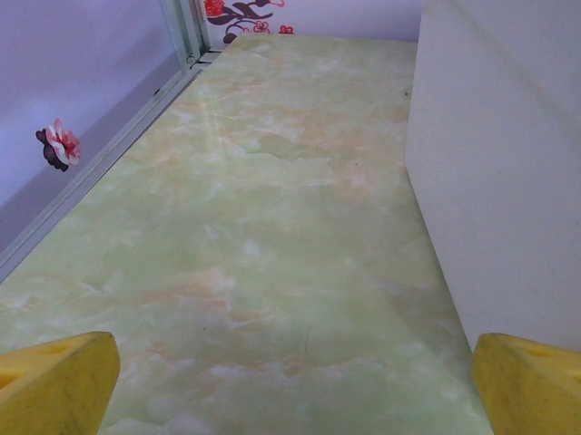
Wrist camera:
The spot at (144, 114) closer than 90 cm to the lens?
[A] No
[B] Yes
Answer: [B] Yes
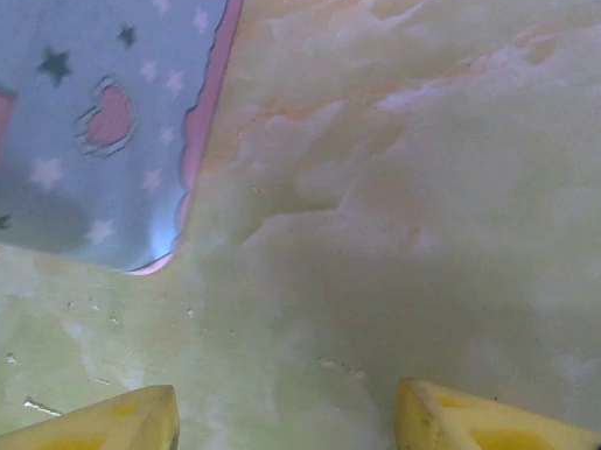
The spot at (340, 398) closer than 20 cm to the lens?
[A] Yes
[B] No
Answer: [A] Yes
